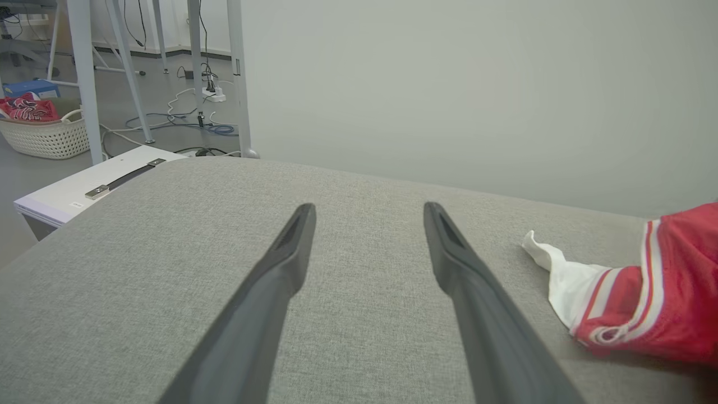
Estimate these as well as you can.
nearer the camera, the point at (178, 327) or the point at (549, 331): The point at (178, 327).
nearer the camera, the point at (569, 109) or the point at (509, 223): The point at (509, 223).
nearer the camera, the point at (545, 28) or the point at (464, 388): The point at (464, 388).
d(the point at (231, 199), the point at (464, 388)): 11.7 in.
